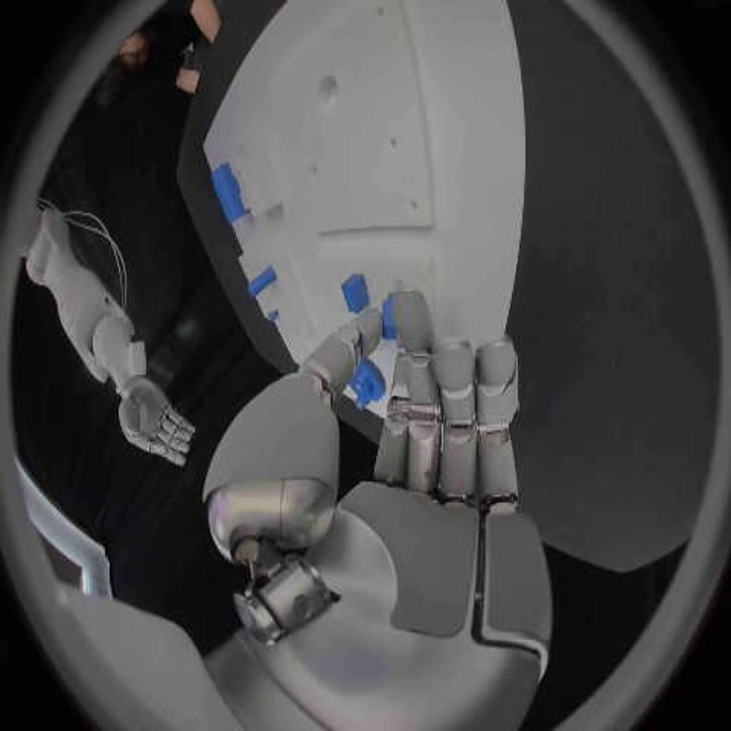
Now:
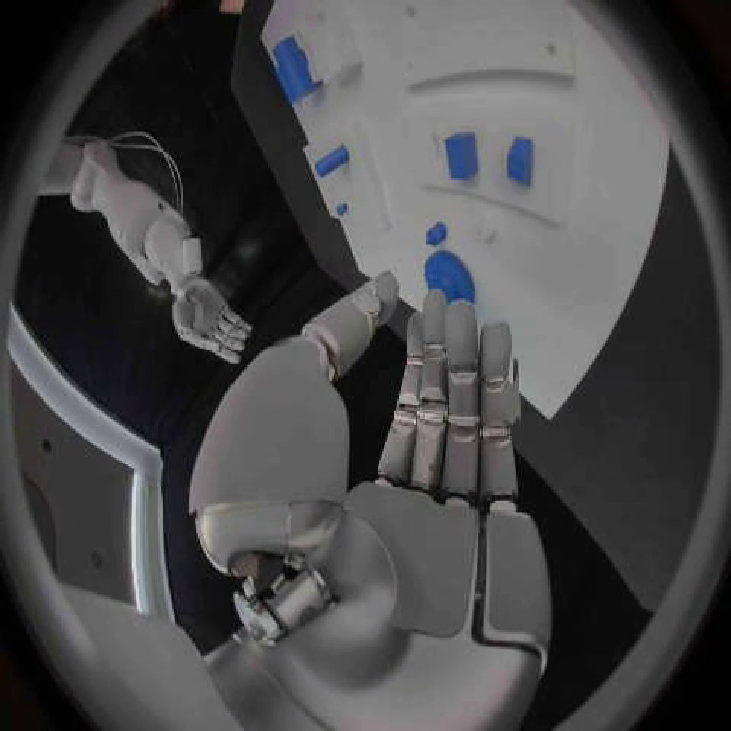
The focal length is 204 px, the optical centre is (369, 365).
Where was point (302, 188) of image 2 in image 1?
[239, 286]
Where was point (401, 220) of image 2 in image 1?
[322, 329]
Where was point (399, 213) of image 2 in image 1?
[321, 324]
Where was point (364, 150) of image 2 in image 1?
[289, 273]
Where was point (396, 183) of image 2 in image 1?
[316, 301]
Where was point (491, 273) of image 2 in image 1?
[395, 369]
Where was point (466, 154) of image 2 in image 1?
[361, 292]
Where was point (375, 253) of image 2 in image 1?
[305, 351]
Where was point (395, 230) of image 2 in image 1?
[319, 336]
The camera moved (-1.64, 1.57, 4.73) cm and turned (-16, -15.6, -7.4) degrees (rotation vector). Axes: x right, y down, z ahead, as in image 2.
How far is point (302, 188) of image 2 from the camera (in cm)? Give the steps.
In image 1: (239, 286)
Lens distortion: too large to triangulate
Depth ≈ 38.9 cm
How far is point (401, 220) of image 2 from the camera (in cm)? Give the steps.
In image 1: (322, 329)
Lens distortion: too large to triangulate
Depth ≈ 20.9 cm
